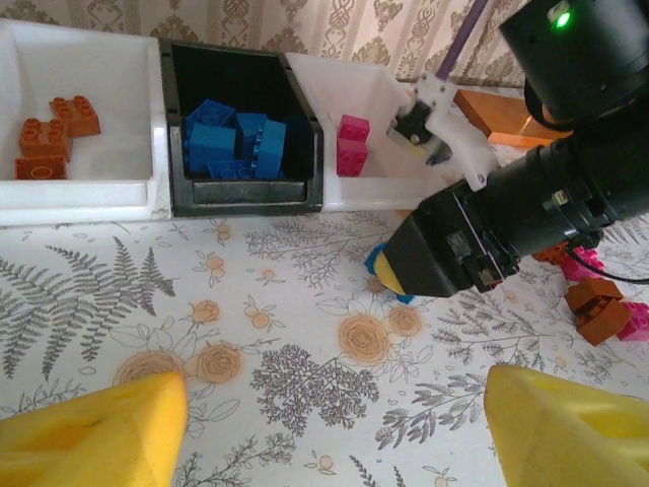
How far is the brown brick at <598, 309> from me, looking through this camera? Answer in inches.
13.5 inches
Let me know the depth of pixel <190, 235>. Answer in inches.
12.6 inches
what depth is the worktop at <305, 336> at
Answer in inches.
11.3 inches
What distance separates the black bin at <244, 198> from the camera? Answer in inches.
12.3 inches
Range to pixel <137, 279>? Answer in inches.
11.1 inches
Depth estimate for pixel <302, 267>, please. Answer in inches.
12.9 inches
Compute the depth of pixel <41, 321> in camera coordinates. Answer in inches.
9.6 inches
